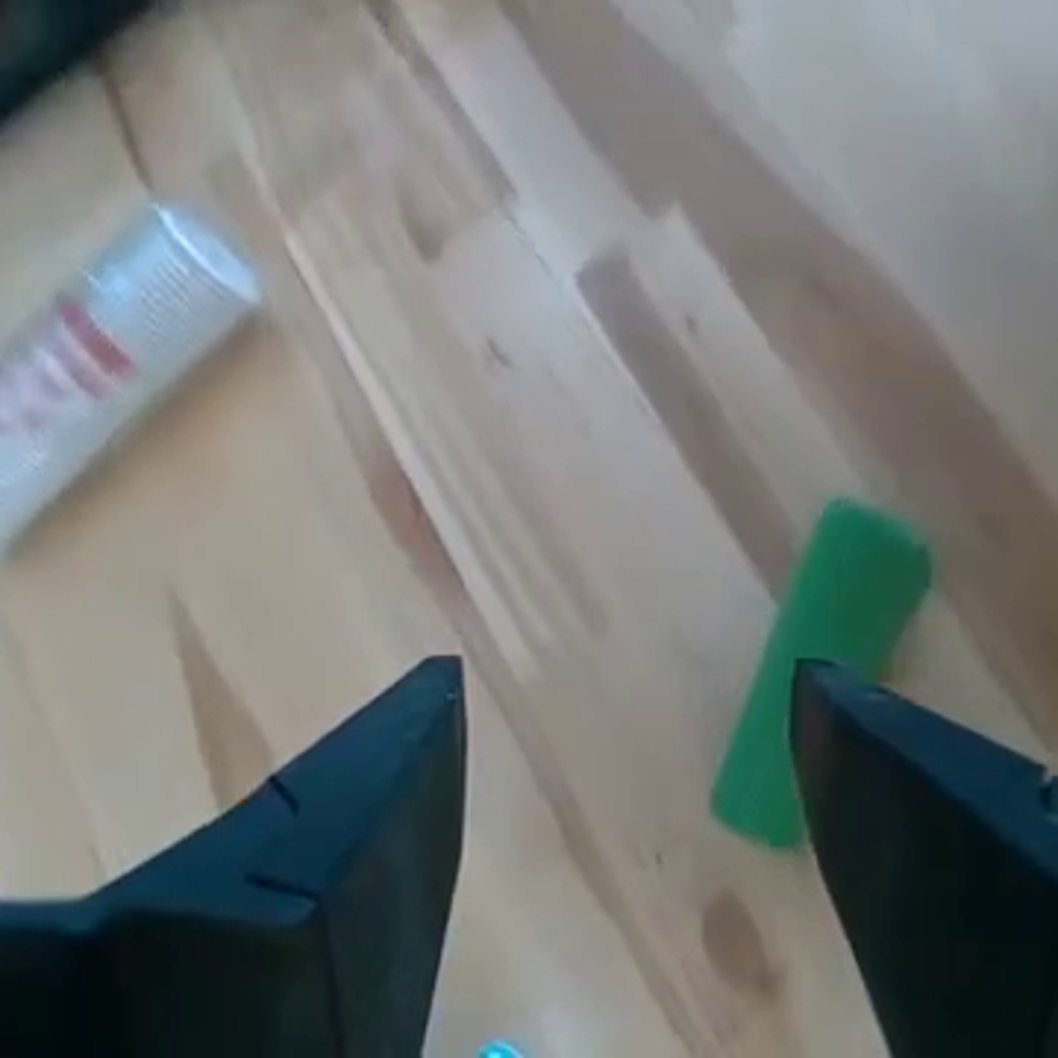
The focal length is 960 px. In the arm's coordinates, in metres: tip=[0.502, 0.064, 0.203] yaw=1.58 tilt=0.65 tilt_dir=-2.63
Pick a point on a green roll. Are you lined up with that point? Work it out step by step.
Green roll: pixel (841, 609)
Going straight down, the gripper lands at: (813, 713)
Error right in the image ≈ 0.012 m
Error up in the image ≈ 0.029 m
Image right, in the arm's axes = (cos(yaw), sin(yaw)) = (cos(1.58), sin(1.58)) = (-0.009, 1.000)
Image up, in the arm's axes = (-sin(yaw), cos(yaw)) = (-1.000, -0.009)
Move = error right × image right + error up × image up = 0.012 × (-0.009, 1.000) + 0.029 × (-1.000, -0.009) = (-0.029, 0.012) m
New position = tip + move = (0.502, 0.064) + (-0.029, 0.012) = (0.473, 0.076) m
Distance to move = √((-0.029)² + 0.012²) = 0.031 m
Lined up (within 0.02 m)? 0.031 ≥ 0.02, so no
